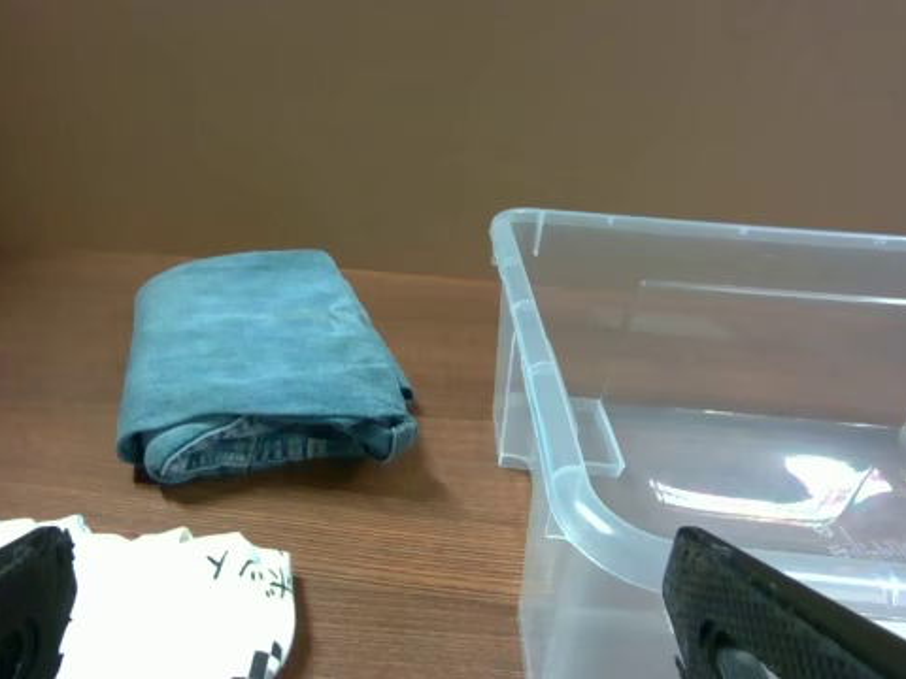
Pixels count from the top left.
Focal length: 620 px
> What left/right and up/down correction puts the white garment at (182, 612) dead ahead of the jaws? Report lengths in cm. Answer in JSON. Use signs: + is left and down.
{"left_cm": 8, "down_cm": 13}
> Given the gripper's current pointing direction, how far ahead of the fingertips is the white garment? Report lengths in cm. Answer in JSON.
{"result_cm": 10}
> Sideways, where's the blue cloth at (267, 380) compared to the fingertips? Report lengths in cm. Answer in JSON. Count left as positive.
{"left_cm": 6}
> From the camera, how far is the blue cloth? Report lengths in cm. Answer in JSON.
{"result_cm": 36}
